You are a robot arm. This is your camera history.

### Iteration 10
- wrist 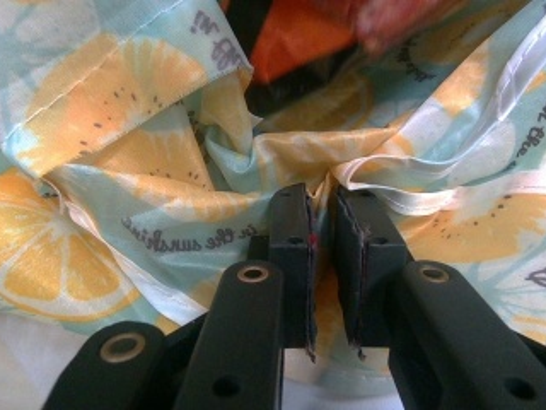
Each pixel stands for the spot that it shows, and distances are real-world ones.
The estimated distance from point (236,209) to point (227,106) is 1.1 in.

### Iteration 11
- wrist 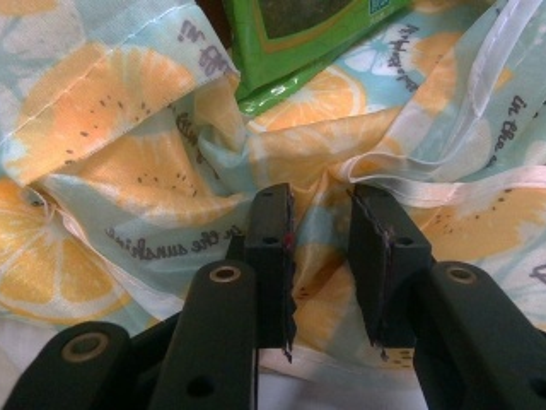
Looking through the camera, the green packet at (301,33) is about 5.5 in away.
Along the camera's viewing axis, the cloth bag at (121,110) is 3.2 in out.
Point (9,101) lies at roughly 3.1 in from the camera.

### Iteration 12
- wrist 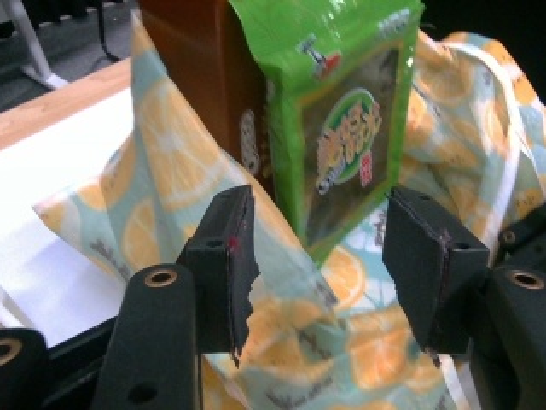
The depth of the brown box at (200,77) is 6.0 in.

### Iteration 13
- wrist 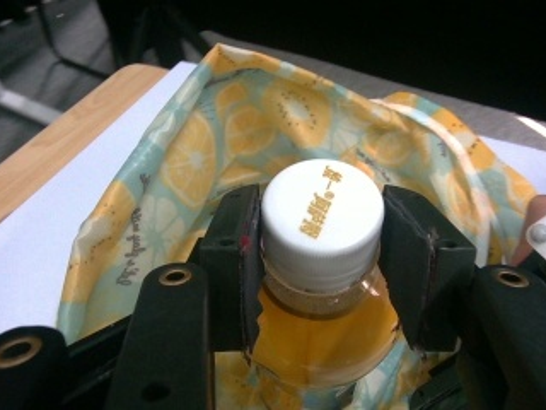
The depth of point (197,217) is 7.5 in.
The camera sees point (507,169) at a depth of 8.8 in.
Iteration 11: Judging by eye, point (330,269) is 3.8 in from the camera.
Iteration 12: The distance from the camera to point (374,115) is 8.2 in.
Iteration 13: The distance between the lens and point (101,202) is 5.4 in.
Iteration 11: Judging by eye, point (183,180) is 3.7 in from the camera.
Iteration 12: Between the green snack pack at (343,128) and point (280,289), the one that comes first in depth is point (280,289).
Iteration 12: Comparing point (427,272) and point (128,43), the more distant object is point (128,43).
